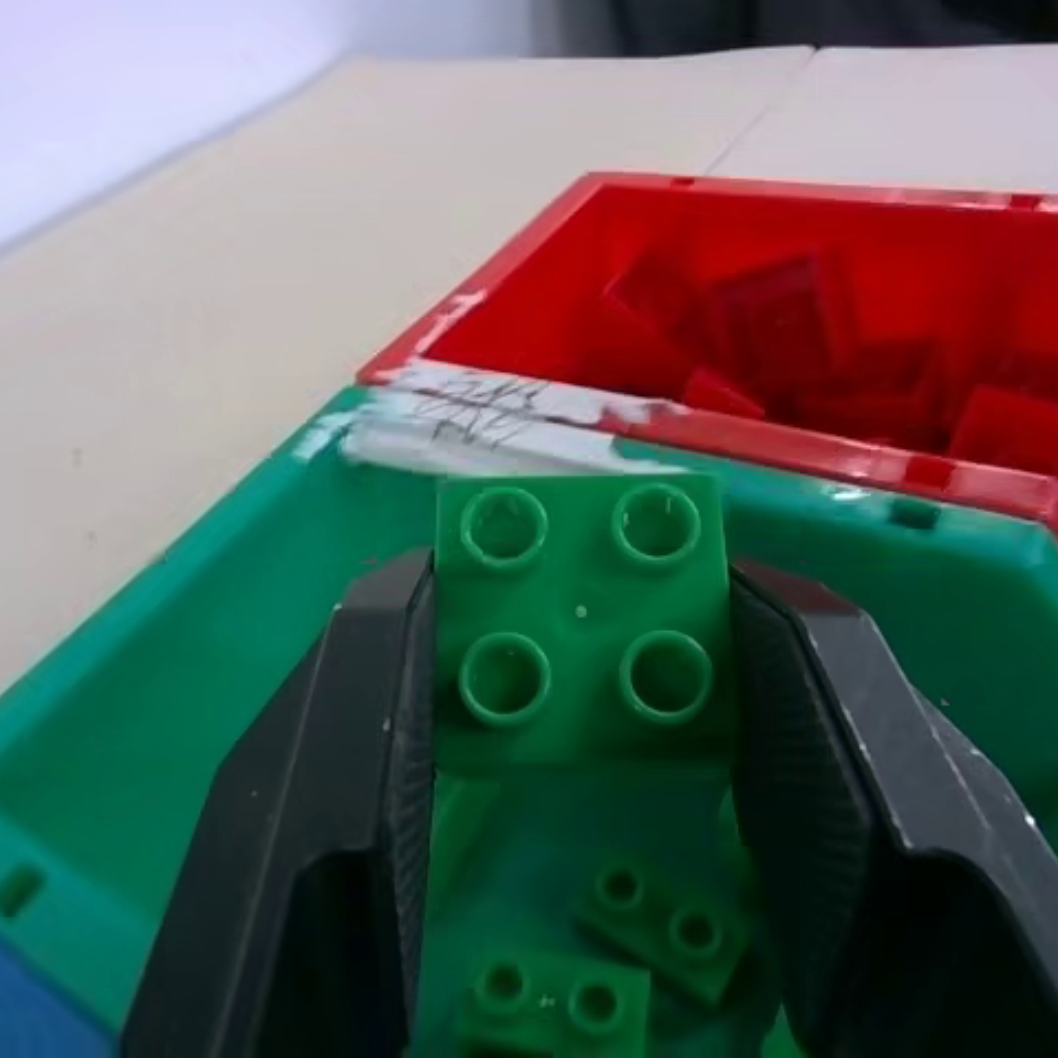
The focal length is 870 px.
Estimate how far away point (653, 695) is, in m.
0.090
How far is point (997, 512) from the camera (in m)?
0.138
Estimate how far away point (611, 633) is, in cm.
9.2
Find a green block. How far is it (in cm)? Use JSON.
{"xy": [585, 585], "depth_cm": 9.3}
